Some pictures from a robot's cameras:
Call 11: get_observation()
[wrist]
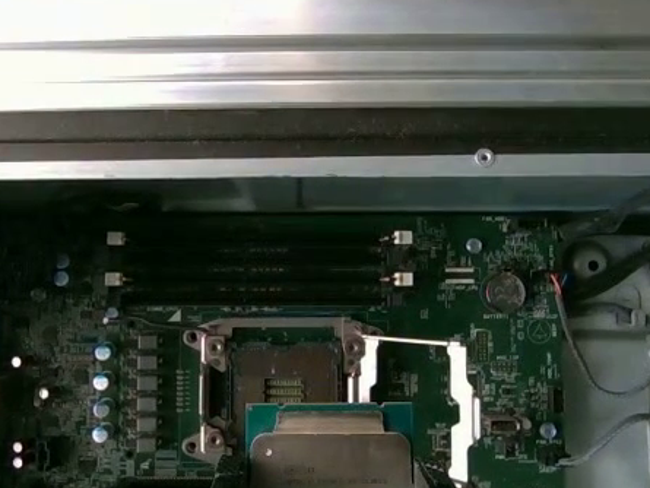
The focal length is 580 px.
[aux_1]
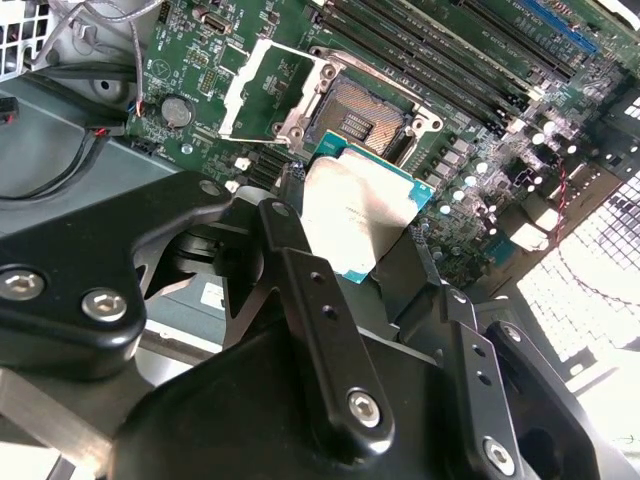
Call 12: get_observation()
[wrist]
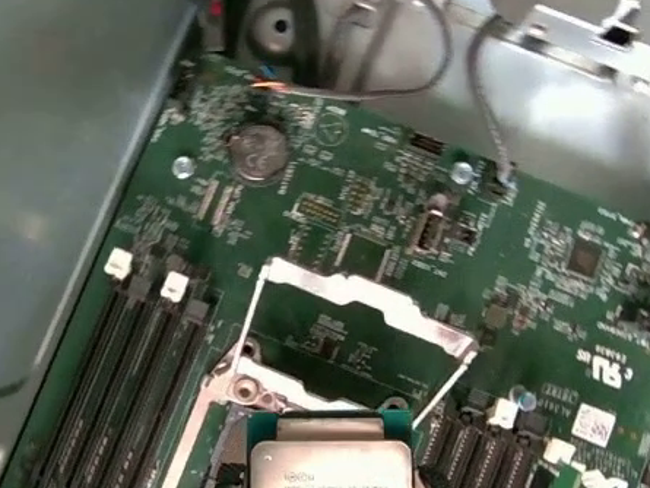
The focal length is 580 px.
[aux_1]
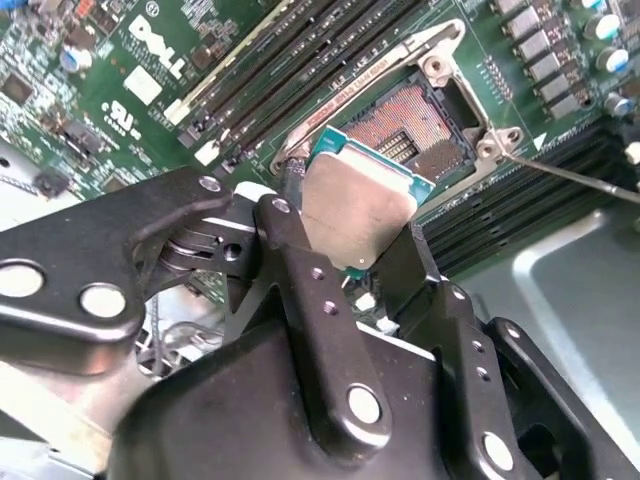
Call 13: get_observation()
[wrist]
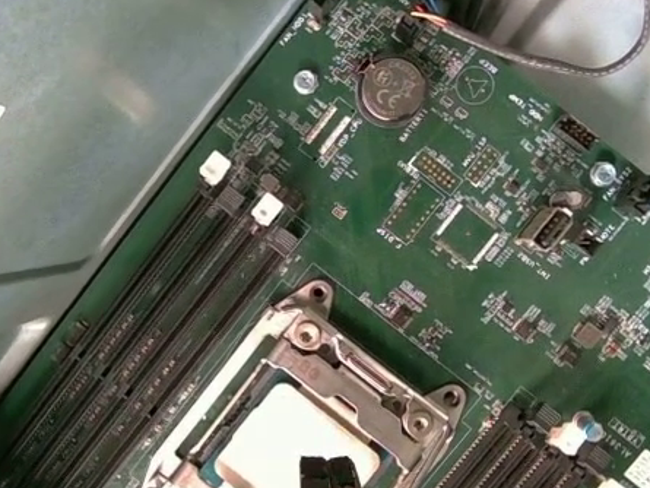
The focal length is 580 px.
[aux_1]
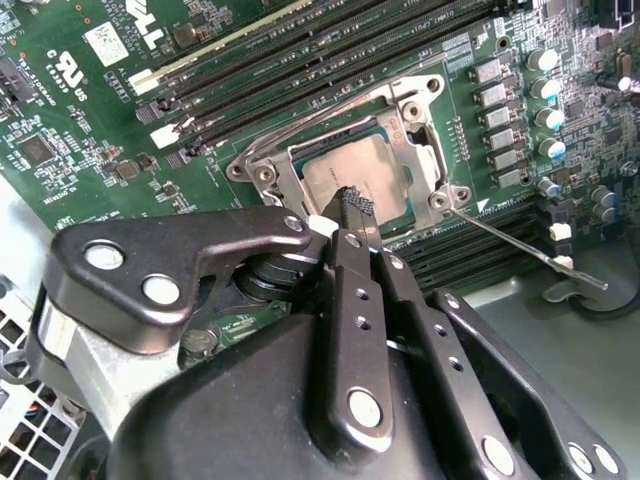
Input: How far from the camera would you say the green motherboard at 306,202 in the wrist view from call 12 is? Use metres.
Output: 0.210 m
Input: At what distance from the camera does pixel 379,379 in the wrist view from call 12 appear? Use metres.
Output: 0.206 m
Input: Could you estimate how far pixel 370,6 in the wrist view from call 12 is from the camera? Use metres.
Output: 0.230 m
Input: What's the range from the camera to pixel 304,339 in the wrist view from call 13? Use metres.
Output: 0.188 m
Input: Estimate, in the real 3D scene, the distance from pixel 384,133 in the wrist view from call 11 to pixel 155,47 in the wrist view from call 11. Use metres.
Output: 0.223 m
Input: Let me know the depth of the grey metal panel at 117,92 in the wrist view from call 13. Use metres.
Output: 0.124 m
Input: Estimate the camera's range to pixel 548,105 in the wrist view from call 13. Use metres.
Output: 0.192 m
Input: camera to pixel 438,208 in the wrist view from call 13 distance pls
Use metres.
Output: 0.193 m
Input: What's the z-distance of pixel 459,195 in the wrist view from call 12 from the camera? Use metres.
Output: 0.213 m
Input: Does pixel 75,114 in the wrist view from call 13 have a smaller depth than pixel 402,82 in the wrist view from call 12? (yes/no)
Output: yes
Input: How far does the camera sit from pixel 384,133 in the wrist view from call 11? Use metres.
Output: 0.155 m
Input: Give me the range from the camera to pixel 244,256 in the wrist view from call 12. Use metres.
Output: 0.207 m
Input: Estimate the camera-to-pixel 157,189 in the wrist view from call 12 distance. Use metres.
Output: 0.208 m
